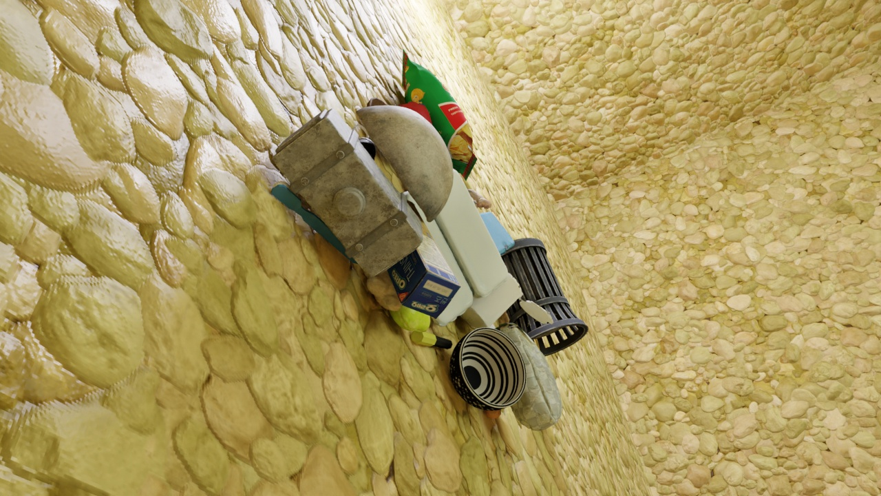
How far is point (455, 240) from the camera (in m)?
0.96
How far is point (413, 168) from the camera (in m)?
0.82
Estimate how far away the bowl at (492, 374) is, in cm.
93.9
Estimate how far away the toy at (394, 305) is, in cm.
80.8
